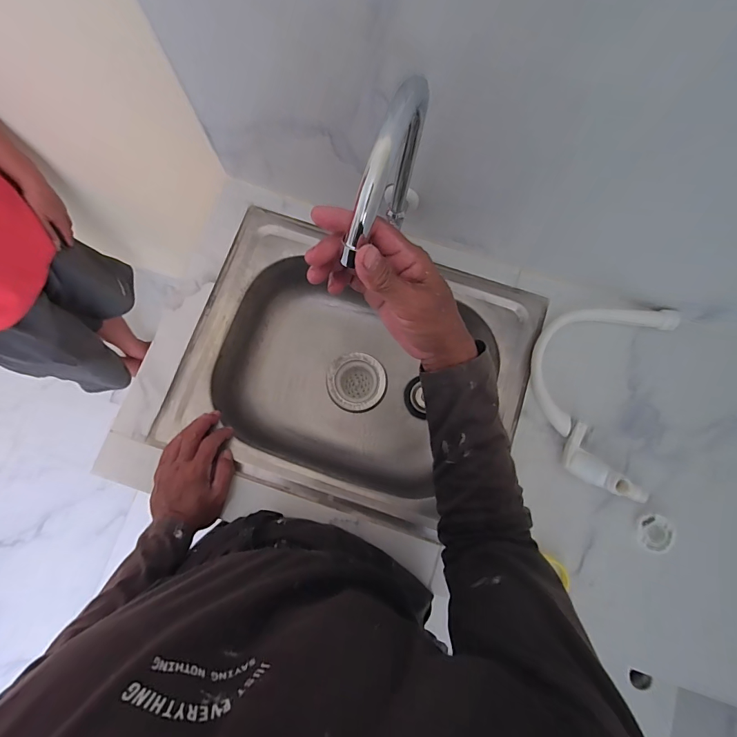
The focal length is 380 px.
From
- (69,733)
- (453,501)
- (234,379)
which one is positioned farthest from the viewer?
(234,379)

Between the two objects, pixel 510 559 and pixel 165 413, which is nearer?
pixel 510 559

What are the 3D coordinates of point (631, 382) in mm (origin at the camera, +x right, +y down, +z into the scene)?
(398, 21, 579)

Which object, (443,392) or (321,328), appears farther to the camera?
(321,328)

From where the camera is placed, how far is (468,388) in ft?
1.143

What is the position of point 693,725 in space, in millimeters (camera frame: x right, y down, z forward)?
(551, 606, 651)

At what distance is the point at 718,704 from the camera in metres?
0.624

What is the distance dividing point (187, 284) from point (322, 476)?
0.364 meters

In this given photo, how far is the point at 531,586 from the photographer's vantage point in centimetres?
32.3

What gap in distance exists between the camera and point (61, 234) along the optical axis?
0.893 meters

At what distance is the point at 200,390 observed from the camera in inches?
23.14

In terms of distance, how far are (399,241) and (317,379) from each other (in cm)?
44.2

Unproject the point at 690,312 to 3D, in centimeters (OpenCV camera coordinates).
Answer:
(47.8, -8.3, 57.0)

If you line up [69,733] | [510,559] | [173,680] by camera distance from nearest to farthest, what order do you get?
1. [69,733]
2. [173,680]
3. [510,559]

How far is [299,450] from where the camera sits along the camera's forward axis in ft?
2.262

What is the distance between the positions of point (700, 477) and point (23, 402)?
7.086 feet

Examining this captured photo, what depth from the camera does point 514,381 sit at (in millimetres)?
590

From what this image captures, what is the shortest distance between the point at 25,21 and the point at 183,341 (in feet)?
2.295

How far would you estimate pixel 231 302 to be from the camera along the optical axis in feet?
2.010

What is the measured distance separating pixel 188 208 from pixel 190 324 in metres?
0.793

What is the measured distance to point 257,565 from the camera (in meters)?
0.342

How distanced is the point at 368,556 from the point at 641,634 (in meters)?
0.670

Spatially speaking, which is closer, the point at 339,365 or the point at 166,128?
the point at 339,365
